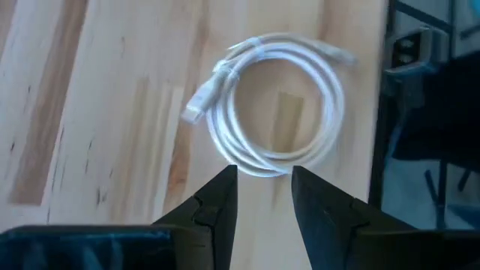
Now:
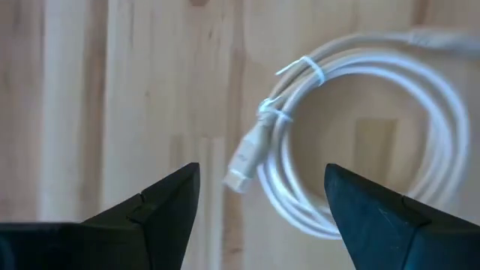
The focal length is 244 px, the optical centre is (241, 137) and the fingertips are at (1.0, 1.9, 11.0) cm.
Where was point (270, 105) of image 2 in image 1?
[224, 64]
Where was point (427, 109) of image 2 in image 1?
[322, 91]
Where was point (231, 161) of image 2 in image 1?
[190, 100]
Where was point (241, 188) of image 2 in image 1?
[195, 120]
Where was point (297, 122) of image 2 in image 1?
[240, 85]
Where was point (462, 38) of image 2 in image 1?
[343, 52]
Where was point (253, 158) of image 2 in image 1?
[208, 99]
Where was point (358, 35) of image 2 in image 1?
[287, 33]
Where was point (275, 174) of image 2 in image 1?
[221, 117]
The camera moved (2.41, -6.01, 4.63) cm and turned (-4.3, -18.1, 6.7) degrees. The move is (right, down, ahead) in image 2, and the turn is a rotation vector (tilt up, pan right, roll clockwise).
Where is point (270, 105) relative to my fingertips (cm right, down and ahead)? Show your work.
In image 1: (224, 64)
Lens distortion: small
Without the rotation = (224, 64) rotated by (4.3, 18.1, -6.7) degrees = (293, 39)
Disparity in y = 39 - 105 = -66 px
Pixels from centre = 39 - 137 = -98 px
Depth = (focal length · move down - pixels from centre · move ahead) / disparity = (244 · (-6.01) - (-98) · 4.63) / (-66) = (-1466.44 - (-453.74)) / (-66) = -1012.7 / (-66) = 15.3 cm
Right of the camera = (x - centre x) · depth / focal length = (270 - 241) · 15.3 / 244 = 1.8 cm
Down from the camera = (y - centre y) · depth / focal length = (105 - 137) · 15.3 / 244 = -2.0 cm
From the fingertips = (right, down, depth) - fingertips = (1.8, -2.0, 15.3) - (1.0, 1.9, 11.0) = (0.8, -3.9, 4.3) cm
Between the fingers? no
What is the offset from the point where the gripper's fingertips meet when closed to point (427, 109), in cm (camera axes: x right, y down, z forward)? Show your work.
In image 1: (322, 91)
Lens distortion: small
Without the rotation = (322, 91) rotated by (4.3, 18.1, -6.7) degrees = (415, 45)
Disparity in y = 45 - 109 = -64 px
Pixels from centre = 45 - 137 = -92 px
Depth = (focal length · move down - pixels from centre · move ahead) / disparity = (244 · (-6.01) - (-92) · 4.63) / (-64) = (-1466.44 - (-425.96)) / (-64) = -1040.48 / (-64) = 16.3 cm
Right of the camera ≈ 12.6 cm
Down from the camera ≈ -1.9 cm
From the fingertips = (right, down, depth) - fingertips = (12.6, -1.9, 16.3) - (1.0, 1.9, 11.0) = (11.6, -3.8, 5.3) cm
Between the fingers? no
